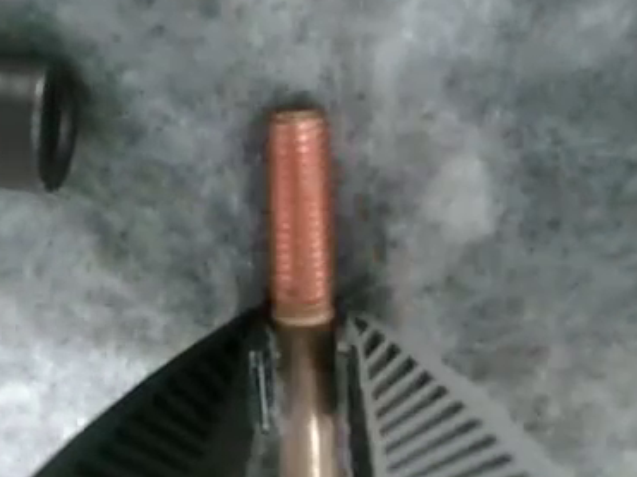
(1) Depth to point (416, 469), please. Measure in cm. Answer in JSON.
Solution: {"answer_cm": 9.3}
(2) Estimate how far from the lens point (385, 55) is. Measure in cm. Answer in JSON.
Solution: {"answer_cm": 11.5}
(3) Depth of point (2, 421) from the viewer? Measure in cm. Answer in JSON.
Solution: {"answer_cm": 13.9}
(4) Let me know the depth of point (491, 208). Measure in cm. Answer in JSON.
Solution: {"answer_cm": 12.6}
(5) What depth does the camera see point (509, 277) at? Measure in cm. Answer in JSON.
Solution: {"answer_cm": 13.0}
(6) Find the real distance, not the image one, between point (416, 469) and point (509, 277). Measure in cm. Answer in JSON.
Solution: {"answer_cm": 4.7}
